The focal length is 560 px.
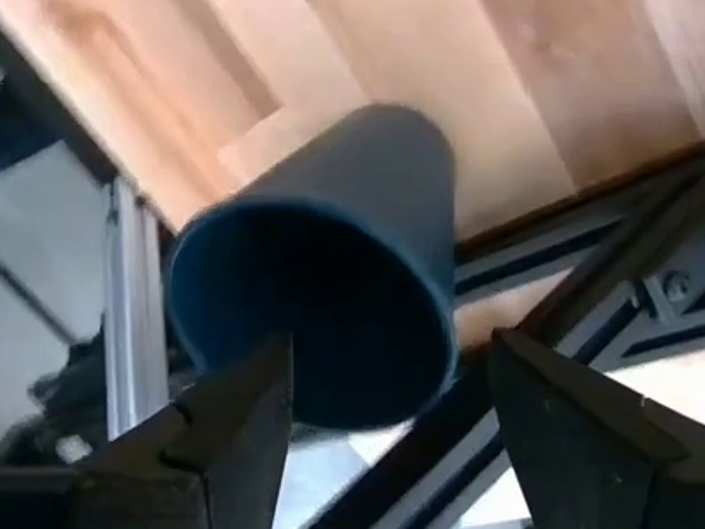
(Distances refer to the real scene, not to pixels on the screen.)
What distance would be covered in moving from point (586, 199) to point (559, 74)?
0.157 ft

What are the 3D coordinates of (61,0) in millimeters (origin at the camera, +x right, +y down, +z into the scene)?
(-120, -109, 226)

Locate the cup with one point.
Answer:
(318, 281)

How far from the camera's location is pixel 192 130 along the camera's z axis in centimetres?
24.6

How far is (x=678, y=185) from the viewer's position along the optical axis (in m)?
0.18

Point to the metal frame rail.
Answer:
[680,238]

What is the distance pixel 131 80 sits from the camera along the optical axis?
23.8cm

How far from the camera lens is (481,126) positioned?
212 mm

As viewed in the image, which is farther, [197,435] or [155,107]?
[155,107]

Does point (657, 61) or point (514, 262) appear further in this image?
point (514, 262)

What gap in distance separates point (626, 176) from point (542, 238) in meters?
0.04

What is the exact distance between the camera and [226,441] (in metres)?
0.06

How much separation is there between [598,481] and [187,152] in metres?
0.23

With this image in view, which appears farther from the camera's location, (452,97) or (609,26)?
(452,97)

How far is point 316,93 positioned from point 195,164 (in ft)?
0.23

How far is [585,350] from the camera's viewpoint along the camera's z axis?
15.0cm

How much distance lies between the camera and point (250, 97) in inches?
9.03

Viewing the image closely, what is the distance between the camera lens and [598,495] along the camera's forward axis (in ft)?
0.23

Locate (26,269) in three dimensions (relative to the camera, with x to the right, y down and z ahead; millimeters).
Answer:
(-781, 12, 1320)
